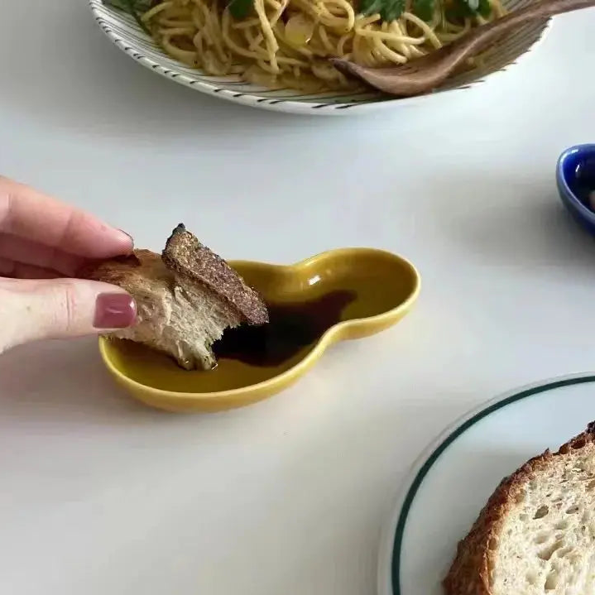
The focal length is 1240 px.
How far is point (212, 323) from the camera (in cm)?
48.4
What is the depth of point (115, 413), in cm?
48.1
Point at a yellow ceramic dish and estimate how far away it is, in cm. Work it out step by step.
Location: (275, 285)
Edge pixels: (131, 395), (415, 268)
Size in the image = √((415 − 131)² + (395 − 268)²) = 311 px
True size ≈ 12.3 cm
Depth = focal length × true size ÷ size in the image = 1240 × 12.3 ÷ 311 = 49.0 cm
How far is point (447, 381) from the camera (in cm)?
49.9
